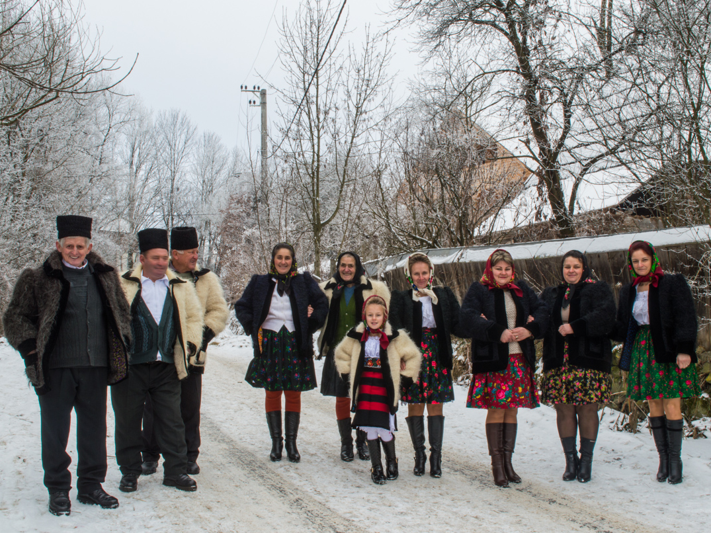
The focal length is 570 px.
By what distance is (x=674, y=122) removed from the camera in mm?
5322

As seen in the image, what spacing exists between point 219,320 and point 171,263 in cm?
70

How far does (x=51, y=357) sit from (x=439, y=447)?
2877mm

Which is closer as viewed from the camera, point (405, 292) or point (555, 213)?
point (405, 292)

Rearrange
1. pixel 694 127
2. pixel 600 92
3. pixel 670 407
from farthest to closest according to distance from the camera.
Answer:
pixel 600 92
pixel 694 127
pixel 670 407

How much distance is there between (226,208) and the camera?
38245 millimetres

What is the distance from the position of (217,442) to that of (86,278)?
7.68ft

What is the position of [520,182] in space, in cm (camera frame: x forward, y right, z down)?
(1002, 292, -148)

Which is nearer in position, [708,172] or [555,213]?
[708,172]

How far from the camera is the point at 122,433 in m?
4.08

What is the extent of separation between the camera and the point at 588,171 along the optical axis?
7.87 meters

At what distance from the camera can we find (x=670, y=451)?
423 centimetres

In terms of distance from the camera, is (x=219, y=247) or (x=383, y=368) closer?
(x=383, y=368)

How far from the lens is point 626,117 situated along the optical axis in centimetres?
619

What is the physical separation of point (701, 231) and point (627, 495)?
9.43ft

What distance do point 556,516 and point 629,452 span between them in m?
1.77

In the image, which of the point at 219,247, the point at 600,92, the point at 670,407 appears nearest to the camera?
the point at 670,407

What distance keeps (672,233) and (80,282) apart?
5735mm

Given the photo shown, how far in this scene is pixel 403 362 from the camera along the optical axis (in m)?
4.40

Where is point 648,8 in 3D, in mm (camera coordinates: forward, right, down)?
(6205, 3215, -2834)

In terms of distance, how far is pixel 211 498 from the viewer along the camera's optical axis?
12.7 ft

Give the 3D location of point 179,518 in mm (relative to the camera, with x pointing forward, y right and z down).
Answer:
(3505, -1091, 1561)

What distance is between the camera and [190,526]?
339 centimetres
